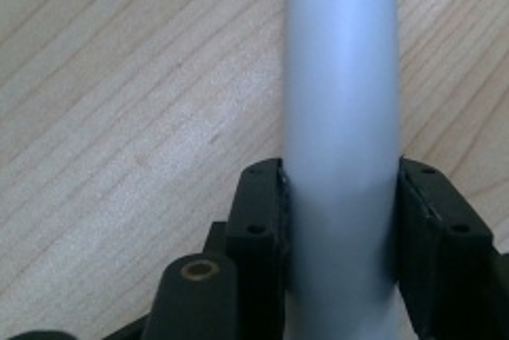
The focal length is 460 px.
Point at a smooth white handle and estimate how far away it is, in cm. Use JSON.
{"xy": [341, 93], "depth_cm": 8.3}
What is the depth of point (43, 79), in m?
0.109
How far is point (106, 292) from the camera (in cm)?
11.0
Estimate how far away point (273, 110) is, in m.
0.111
